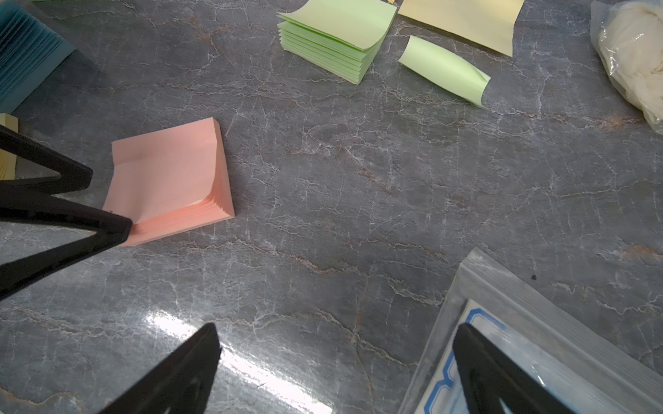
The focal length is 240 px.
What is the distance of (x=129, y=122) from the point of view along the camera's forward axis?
8.19 inches

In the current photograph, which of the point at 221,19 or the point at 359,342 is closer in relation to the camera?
the point at 359,342

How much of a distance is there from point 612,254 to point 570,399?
10.2cm

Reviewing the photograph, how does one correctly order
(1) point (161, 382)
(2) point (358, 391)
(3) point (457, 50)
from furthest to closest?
(3) point (457, 50)
(2) point (358, 391)
(1) point (161, 382)

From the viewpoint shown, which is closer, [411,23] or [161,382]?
[161,382]

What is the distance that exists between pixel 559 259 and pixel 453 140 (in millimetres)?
112

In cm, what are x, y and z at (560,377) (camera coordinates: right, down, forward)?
(14.7, 10.2, 15.4)

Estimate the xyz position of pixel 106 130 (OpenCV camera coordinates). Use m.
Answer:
(-0.192, -0.061, 0.207)

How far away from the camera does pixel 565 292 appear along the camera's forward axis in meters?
0.170

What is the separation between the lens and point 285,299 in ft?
0.572

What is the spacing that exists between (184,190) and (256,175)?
51 millimetres

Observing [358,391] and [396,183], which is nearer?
[358,391]

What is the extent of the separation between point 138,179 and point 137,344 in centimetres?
10.7

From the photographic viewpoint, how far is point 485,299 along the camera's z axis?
6.57 inches

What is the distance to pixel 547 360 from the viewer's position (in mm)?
158

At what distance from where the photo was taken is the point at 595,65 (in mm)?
208

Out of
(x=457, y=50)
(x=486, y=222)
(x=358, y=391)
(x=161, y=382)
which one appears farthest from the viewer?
(x=457, y=50)

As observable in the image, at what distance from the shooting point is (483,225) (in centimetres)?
18.2

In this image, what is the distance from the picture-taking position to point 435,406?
0.156 meters

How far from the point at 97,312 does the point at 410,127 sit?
270 millimetres

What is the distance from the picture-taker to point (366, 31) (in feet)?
0.693

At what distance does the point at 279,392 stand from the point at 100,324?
13.4 cm

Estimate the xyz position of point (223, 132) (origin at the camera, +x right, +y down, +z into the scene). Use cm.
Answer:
(-9.1, -5.9, 20.4)
